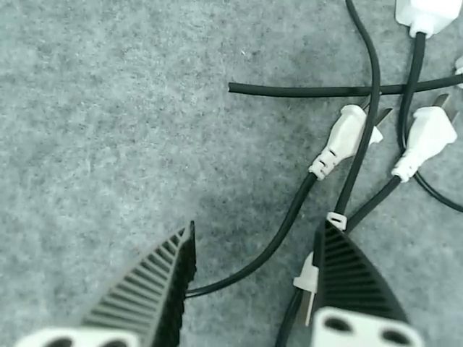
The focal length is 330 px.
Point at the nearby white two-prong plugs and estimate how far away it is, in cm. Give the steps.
Location: (343, 133)
Edges: (322, 179), (361, 108)
Span in pixels = √((361 − 322)² + (179 − 108)²) = 81 px
True span ≈ 3.5 cm
Depth = focal length × true span ÷ span in pixels = 330 × 3.5 ÷ 81 = 14.3 cm
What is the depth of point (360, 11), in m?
0.153
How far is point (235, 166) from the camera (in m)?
0.140
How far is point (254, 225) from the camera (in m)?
0.140
